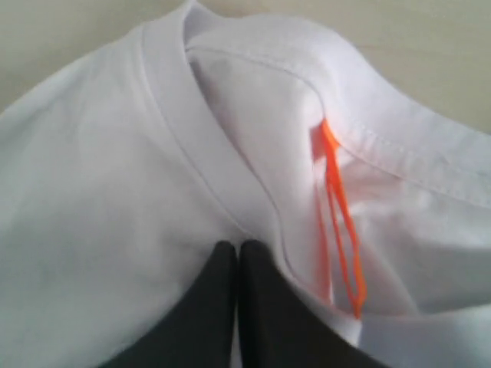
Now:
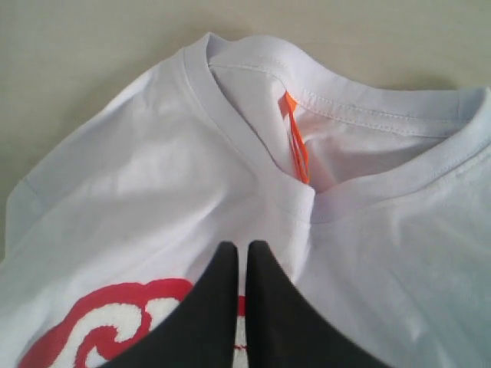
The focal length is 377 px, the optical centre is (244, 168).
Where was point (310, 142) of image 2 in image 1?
[359, 217]
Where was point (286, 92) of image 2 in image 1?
[324, 119]
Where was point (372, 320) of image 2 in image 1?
out of view
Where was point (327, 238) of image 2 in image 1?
out of view
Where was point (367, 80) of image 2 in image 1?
[474, 119]
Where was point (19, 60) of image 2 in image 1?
out of view
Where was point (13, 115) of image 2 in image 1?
out of view
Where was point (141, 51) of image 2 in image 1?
[72, 23]
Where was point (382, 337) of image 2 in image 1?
out of view
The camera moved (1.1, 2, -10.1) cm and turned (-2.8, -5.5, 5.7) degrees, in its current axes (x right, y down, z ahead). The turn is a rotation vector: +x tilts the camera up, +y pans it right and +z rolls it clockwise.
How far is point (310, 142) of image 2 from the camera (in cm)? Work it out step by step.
Same point in image 1: (359, 217)
Lens distortion: small
Without the rotation = (359, 217) rotated by (2.8, 5.5, -5.7) degrees = (403, 186)
Shift in x = 403 - 310 = 93 px
Pixels from centre = 403 - 244 = 159 px
Depth = (focal length × move right - pixels from centre × move ahead) / shift = (377 × 1.1 - 159 × (-10.1)) / 93 = (414.7 - (-1605.9)) / 93 = 2020.6 / 93 = 21.7 cm
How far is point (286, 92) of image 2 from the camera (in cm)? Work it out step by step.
Same point in image 1: (324, 119)
Lens distortion: small
Without the rotation = (324, 119) rotated by (2.8, 5.5, -5.7) degrees = (357, 89)
Shift in x = 357 - 286 = 71 px
Pixels from centre = 357 - 244 = 113 px
Depth = (focal length × move right - pixels from centre × move ahead) / shift = (377 × 1.1 - 113 × (-10.1)) / 71 = (414.7 - (-1141.3)) / 71 = 1556 / 71 = 21.9 cm
